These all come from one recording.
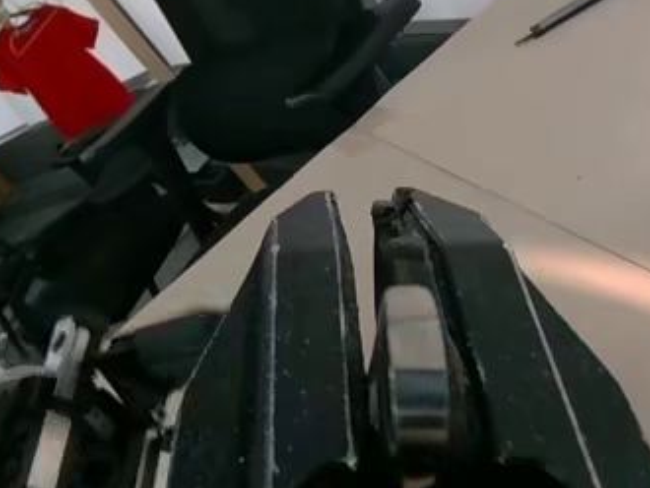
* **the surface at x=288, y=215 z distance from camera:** 86 mm
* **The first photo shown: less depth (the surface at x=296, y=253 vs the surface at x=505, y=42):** The surface at x=296, y=253
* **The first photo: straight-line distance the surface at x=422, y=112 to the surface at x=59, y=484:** 505 mm
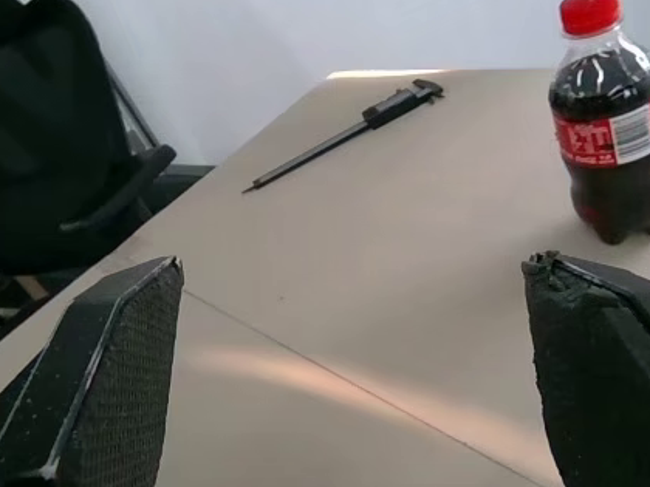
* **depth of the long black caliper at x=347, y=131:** 659 mm
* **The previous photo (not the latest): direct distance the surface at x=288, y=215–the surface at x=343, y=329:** 20 mm
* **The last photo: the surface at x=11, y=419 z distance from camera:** 60 mm
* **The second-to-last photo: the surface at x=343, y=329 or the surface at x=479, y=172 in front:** The surface at x=343, y=329
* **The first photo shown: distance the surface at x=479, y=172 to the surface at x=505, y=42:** 175 mm
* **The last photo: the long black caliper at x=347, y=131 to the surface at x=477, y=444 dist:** 410 mm
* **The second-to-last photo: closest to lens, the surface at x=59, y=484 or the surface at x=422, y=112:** The surface at x=59, y=484
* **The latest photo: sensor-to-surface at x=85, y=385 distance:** 62 mm
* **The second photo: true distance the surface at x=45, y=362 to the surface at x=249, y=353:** 390 mm
